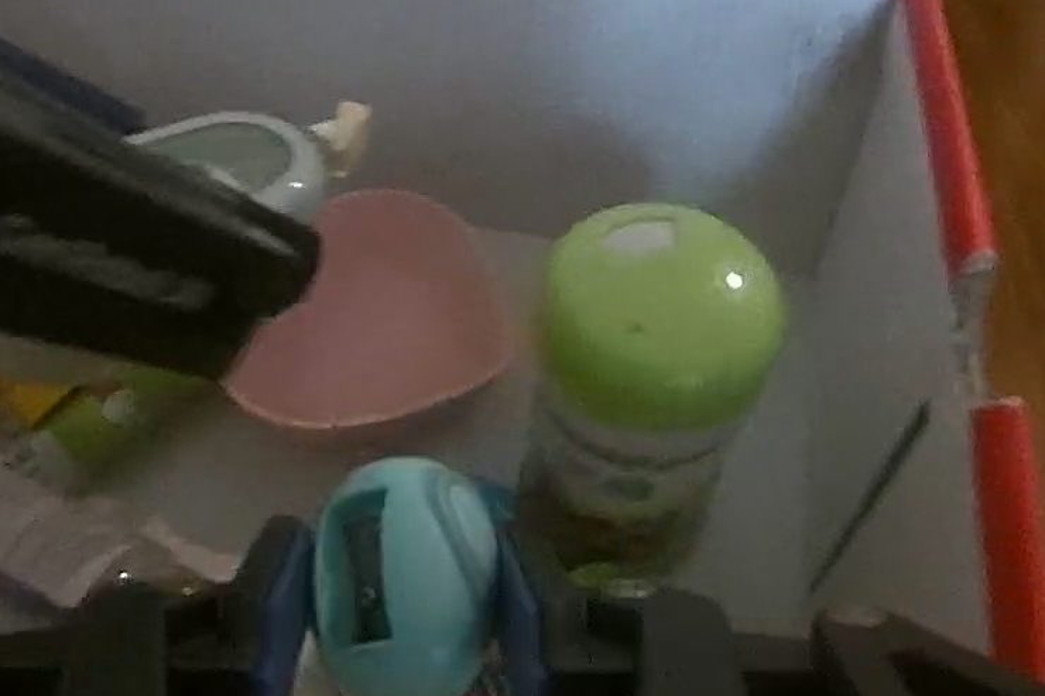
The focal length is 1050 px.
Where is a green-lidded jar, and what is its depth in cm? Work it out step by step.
Position in the image: (660, 309)
Edges: (543, 377), (747, 412)
Size in pixels = √((747 - 543)² + (412 - 377)²) = 207 px
True size ≈ 3.7 cm
Depth = focal length × true size / size in pixels = 1050 × 3.7 / 207 = 18.8 cm
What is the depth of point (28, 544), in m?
0.196
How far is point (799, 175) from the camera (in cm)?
26.1
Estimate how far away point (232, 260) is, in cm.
12.2
